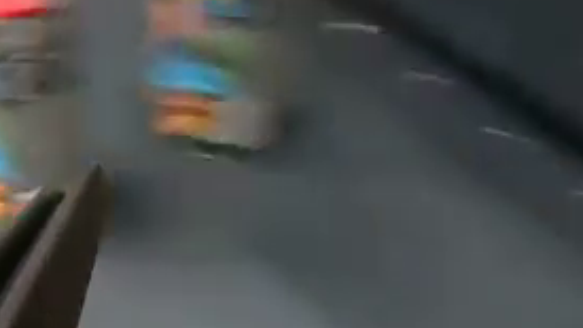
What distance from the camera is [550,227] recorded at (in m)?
0.44

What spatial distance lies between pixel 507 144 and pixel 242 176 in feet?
0.62

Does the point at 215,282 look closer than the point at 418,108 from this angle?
Yes

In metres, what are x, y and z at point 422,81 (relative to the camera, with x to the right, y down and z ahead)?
(0.099, -0.062, 0.525)

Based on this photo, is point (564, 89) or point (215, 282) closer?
point (215, 282)

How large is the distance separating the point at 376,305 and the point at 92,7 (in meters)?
0.34

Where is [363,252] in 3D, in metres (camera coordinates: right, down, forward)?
(0.044, 0.055, 0.419)

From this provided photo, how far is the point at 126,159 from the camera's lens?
44.8cm

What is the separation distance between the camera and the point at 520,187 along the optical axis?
1.518 ft

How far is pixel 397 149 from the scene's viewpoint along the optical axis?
48.5 centimetres

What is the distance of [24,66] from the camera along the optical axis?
13.14 inches

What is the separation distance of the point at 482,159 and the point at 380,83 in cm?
10.0

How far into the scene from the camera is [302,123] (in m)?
0.50

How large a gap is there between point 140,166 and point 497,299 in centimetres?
23.6

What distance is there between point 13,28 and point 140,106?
0.17 m

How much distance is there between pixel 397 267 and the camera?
414mm

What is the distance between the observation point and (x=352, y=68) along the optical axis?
0.54 metres

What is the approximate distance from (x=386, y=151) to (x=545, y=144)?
0.11 m

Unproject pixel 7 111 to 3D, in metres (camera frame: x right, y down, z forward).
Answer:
(-0.139, -0.025, 0.347)

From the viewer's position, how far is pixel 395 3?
55.7 cm

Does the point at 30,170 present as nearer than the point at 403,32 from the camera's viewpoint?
Yes
